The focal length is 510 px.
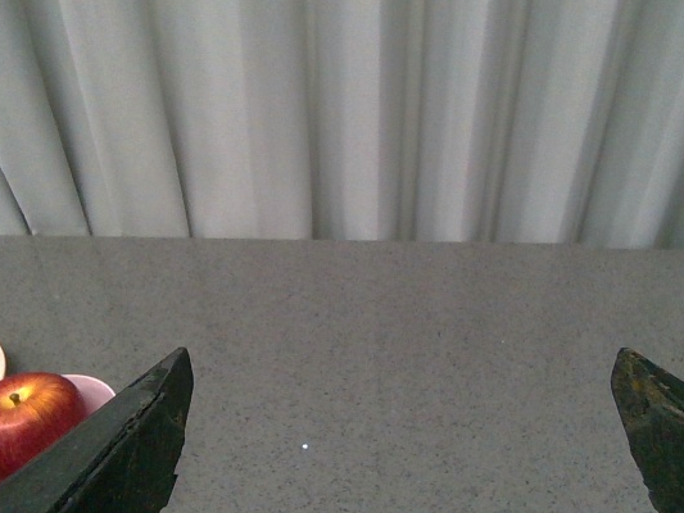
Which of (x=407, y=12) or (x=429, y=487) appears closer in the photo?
(x=429, y=487)

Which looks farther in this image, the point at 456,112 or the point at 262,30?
the point at 456,112

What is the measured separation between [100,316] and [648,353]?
0.596 meters

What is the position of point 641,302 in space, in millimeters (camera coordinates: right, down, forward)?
(353, 54, 595)

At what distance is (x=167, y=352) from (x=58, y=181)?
0.325 m

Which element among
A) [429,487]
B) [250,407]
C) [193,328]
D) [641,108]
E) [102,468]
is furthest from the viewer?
[641,108]

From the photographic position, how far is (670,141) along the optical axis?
634mm

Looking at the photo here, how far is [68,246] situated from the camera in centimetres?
72.0

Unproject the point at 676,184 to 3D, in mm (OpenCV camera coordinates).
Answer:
(455, -99, 679)

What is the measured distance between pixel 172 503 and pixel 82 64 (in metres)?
0.483

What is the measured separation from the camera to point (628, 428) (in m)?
0.095

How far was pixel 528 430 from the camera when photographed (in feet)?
1.441

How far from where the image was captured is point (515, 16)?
59.7 centimetres

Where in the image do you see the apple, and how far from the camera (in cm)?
(21,425), 35.3 cm

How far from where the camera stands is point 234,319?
57.5 centimetres

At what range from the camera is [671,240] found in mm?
739

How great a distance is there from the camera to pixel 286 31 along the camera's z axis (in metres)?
0.584

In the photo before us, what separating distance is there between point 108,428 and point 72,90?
672 millimetres
